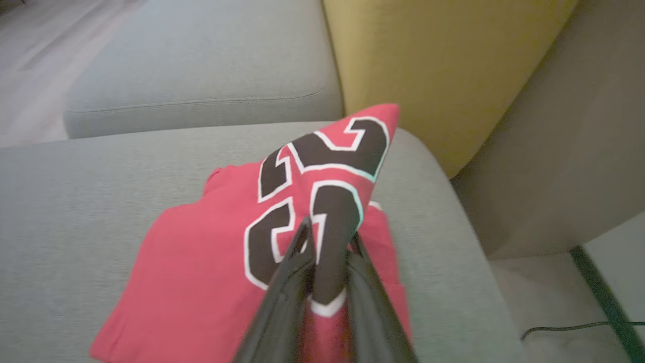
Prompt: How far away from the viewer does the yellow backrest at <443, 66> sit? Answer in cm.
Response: 35.8 cm.

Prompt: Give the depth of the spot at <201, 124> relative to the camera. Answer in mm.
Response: 452 mm.

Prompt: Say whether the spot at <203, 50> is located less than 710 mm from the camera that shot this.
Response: Yes.

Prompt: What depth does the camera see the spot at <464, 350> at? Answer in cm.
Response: 20.2 cm.

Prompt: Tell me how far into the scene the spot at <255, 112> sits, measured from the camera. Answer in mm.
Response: 453 mm.

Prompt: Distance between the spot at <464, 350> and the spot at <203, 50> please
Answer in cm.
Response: 66.7 cm.

